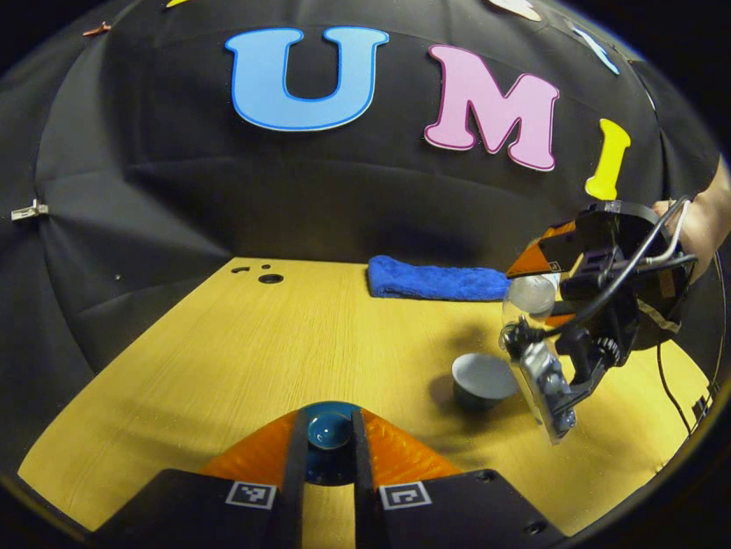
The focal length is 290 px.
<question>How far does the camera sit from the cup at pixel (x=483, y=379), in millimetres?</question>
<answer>About 262 millimetres.</answer>
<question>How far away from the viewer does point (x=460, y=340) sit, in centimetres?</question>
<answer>About 41 centimetres.</answer>
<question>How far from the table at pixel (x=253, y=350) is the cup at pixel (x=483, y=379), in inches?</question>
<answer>About 11 inches.</answer>
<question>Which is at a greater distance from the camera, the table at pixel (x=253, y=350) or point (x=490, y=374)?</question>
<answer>The table at pixel (x=253, y=350).</answer>
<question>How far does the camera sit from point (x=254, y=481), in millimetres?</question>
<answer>About 62 millimetres.</answer>
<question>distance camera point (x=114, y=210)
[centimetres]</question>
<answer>About 43 centimetres.</answer>
